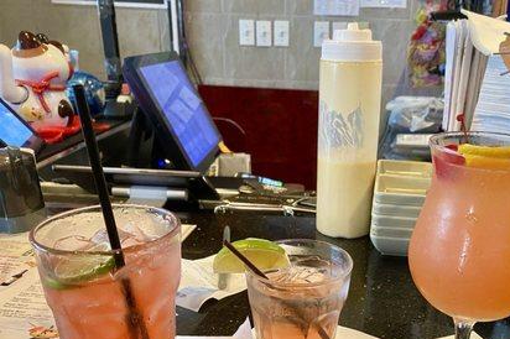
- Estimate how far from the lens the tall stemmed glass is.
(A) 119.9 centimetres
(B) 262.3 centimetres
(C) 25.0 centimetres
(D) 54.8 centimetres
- D
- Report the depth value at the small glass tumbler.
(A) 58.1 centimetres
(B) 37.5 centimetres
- A
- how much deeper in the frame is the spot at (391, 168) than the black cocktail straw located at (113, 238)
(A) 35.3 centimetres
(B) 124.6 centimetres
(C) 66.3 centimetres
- A
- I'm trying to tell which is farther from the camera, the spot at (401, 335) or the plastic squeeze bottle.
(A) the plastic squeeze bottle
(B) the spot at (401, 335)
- A
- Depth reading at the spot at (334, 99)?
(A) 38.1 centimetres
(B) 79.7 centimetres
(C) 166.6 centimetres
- B
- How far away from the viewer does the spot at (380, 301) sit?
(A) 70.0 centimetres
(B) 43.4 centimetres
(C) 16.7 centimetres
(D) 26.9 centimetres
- A
